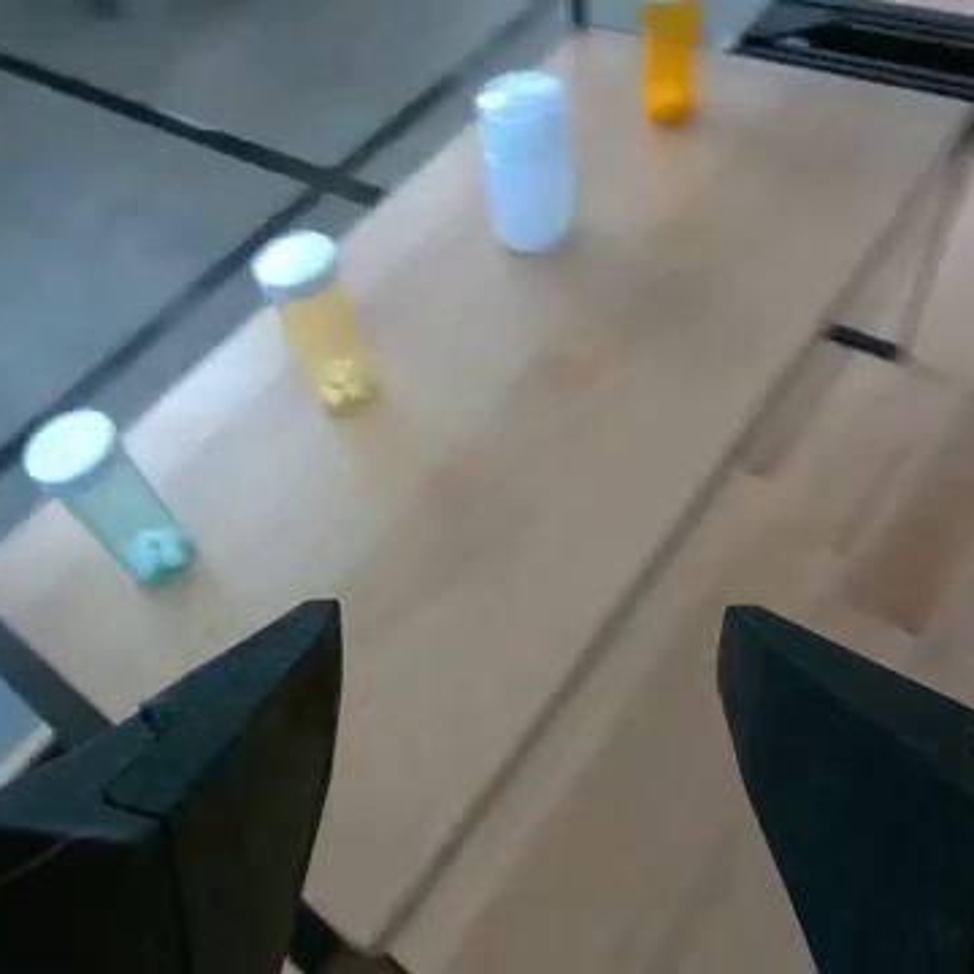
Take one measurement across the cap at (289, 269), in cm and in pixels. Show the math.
Actual size ≈ 2.7 cm
Opposite edges: (258, 285), (335, 246)
Size in pixels = √((335 − 258)² + (285 − 246)²) = 86 px
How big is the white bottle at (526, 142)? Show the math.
Actual size ≈ 6.6 cm
Opposite edges: (519, 71), (537, 251)
Size in pixels = √((537 − 519)² + (251 − 71)²) = 181 px
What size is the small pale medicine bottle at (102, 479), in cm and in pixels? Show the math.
Actual size ≈ 6.4 cm
Opposite edges: (45, 422), (188, 566)
Size in pixels = √((188 − 45)² + (566 − 422)²) = 203 px
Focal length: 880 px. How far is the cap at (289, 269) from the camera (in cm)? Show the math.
Distance from the camera = focal length × actual size / size in pixels = 880 × 2.7 / 86 = 27.6 cm
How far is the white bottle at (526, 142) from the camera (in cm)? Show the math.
Distance from the camera = focal length × actual size / size in pixels = 880 × 6.6 / 181 = 32.1 cm
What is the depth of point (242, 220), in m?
2.129
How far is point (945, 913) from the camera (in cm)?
6.5
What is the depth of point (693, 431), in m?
0.288
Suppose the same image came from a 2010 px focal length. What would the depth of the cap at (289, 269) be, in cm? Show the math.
Distance from the camera = focal length × actual size / size in pixels = 2010 × 2.7 / 86 = 63.1 cm
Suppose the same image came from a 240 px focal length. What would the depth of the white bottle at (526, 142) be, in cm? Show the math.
Distance from the camera = focal length × actual size / size in pixels = 240 × 6.6 / 181 = 8.8 cm
